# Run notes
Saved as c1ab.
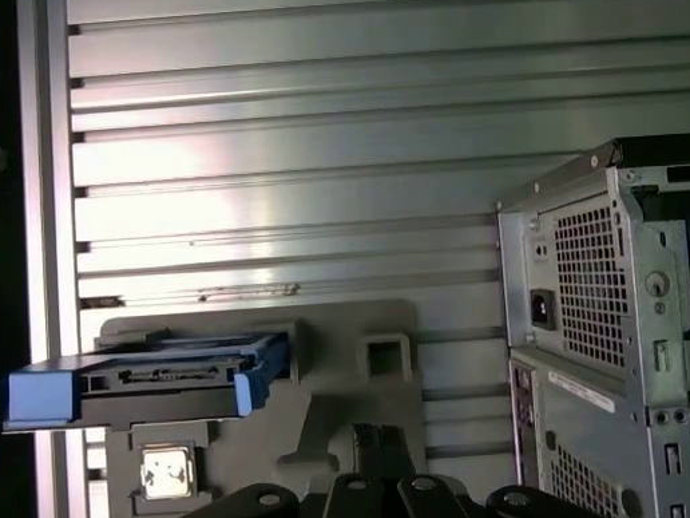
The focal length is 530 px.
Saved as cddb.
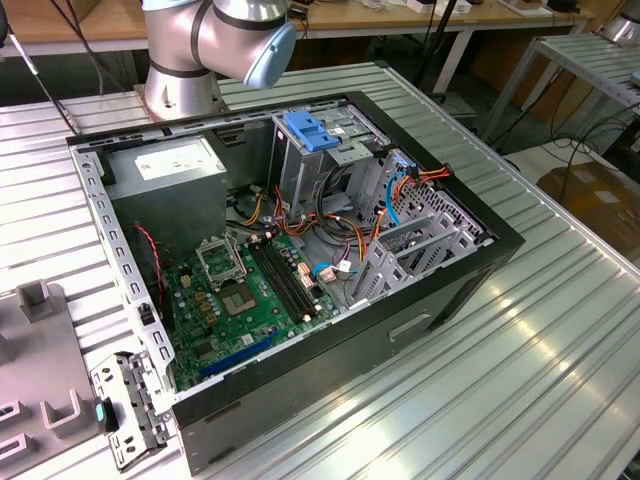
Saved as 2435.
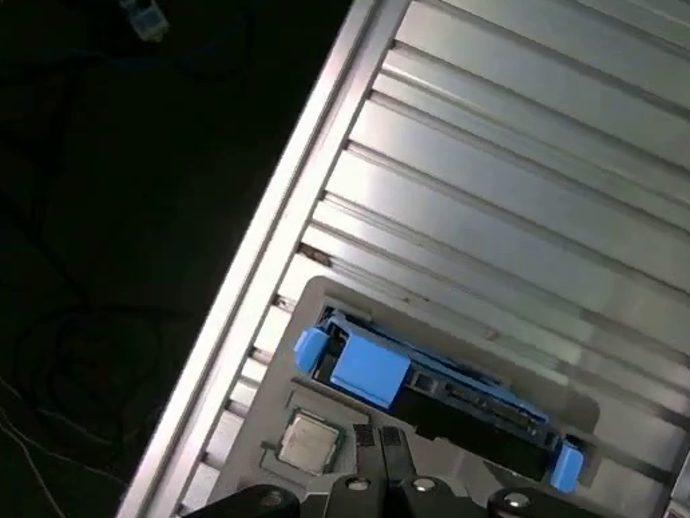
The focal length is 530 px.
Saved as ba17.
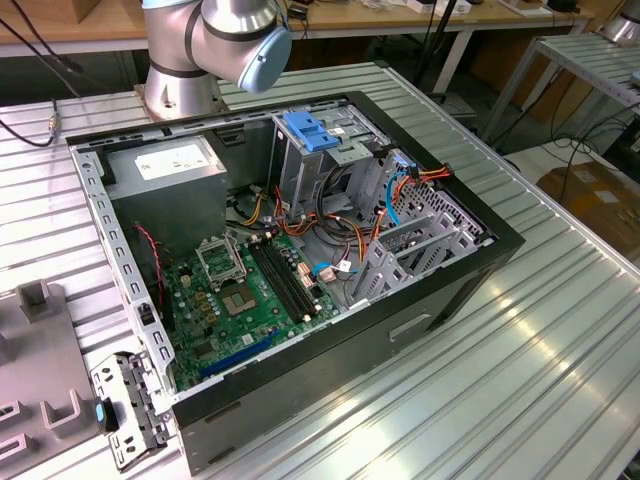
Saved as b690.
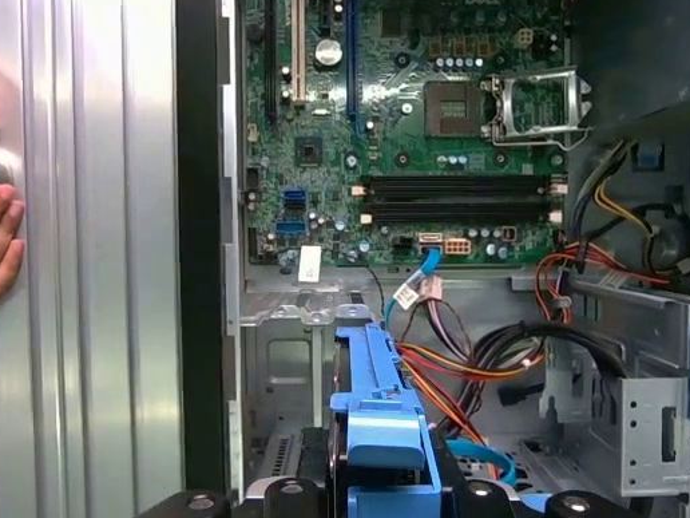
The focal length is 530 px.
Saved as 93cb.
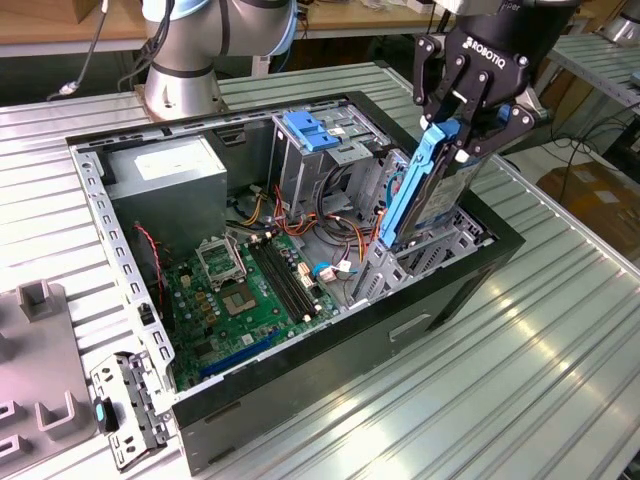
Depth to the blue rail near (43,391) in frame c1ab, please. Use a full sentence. Relative to the camera, the blue rail near (43,391) in frame c1ab sits at a depth of 8.3 inches.
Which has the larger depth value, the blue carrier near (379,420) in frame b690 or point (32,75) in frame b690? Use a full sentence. Of the blue carrier near (379,420) in frame b690 and point (32,75) in frame b690, the one farther from the camera is point (32,75) in frame b690.
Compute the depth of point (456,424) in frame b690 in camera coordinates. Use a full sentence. The estimated depth of point (456,424) in frame b690 from the camera is 14.0 inches.
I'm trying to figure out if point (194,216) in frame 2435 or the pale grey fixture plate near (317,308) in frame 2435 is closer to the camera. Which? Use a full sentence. Between point (194,216) in frame 2435 and the pale grey fixture plate near (317,308) in frame 2435, the one closer to the camera is the pale grey fixture plate near (317,308) in frame 2435.
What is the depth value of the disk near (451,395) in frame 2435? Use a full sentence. The disk near (451,395) in frame 2435 has a depth from the camera of 8.3 inches.
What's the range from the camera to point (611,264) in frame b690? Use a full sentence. Point (611,264) in frame b690 has a depth from the camera of 14.4 inches.
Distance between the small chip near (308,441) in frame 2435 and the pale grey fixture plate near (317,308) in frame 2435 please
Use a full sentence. The Euclidean distance from the small chip near (308,441) in frame 2435 to the pale grey fixture plate near (317,308) in frame 2435 measures 3.4 inches.
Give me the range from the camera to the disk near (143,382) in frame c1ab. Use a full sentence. In camera coordinates, the disk near (143,382) in frame c1ab has a depth of 8.5 inches.
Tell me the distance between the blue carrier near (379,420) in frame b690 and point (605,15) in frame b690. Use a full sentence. Measured point to point, the blue carrier near (379,420) in frame b690 and point (605,15) in frame b690 are 13.7 inches apart.
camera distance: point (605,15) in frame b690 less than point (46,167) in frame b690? yes
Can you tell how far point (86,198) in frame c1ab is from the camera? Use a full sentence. From the lens, point (86,198) in frame c1ab is about 14.8 inches away.
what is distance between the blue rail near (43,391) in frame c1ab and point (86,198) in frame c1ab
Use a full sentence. Going straight from the blue rail near (43,391) in frame c1ab to point (86,198) in frame c1ab covers 7.9 inches.
